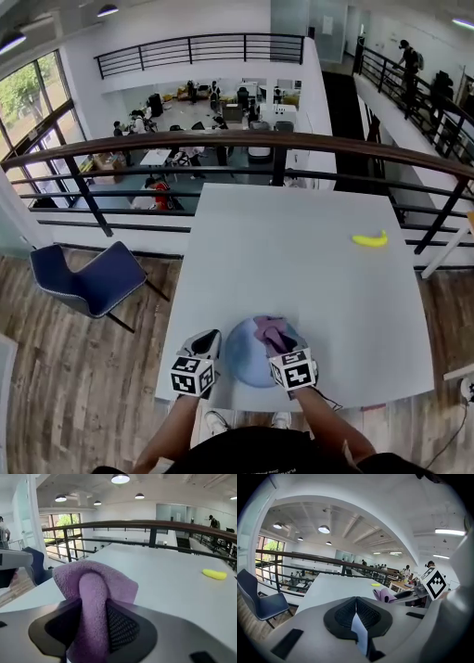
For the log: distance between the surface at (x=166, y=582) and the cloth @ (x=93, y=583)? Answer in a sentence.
It comes to 1.3 feet.
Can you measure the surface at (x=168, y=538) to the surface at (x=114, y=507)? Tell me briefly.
Straight line: 14.4 feet.
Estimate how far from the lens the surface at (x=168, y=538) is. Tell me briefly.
18.4 feet.
